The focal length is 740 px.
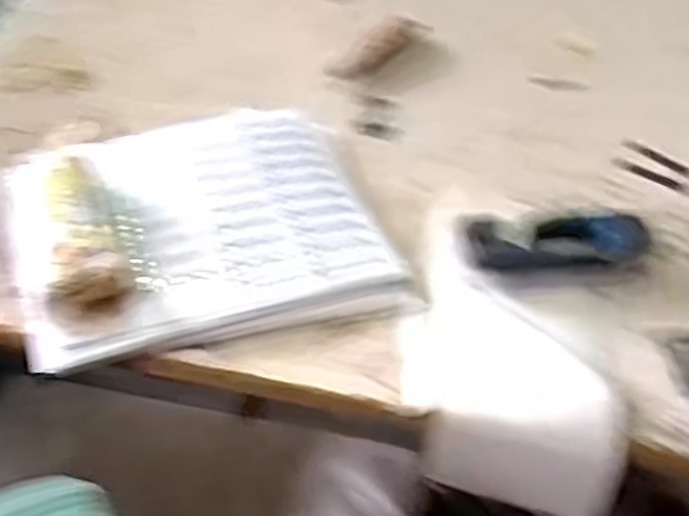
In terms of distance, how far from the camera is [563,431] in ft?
1.586

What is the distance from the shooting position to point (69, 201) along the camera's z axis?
1.642 feet

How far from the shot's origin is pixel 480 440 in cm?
48.3

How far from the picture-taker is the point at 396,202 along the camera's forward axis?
23.79 inches

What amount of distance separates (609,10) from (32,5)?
0.607m

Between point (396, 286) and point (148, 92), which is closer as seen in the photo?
point (396, 286)

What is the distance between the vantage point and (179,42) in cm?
73.8

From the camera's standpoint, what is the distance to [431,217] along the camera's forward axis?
59.8 cm

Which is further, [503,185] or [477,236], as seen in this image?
[503,185]

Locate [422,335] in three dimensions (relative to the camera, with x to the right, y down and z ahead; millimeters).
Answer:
(49, 53, 520)

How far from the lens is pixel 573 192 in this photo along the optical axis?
0.650 m

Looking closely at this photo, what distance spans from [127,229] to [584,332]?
0.318 m

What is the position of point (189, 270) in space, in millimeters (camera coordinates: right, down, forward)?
(-109, 8, 509)

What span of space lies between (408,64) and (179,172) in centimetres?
28.0

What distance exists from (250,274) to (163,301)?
65 mm

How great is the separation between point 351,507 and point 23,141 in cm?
42.0

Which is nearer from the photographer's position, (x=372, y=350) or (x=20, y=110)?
(x=372, y=350)

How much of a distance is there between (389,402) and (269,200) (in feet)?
0.610

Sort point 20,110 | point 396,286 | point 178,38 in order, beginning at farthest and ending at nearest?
1. point 178,38
2. point 20,110
3. point 396,286

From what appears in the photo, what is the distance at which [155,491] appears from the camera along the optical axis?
0.681m

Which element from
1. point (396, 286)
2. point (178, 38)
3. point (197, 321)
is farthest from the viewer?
point (178, 38)

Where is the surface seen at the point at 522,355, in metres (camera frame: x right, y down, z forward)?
(0.110, 0.065, 0.519)

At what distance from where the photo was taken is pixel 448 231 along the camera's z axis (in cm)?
58.6
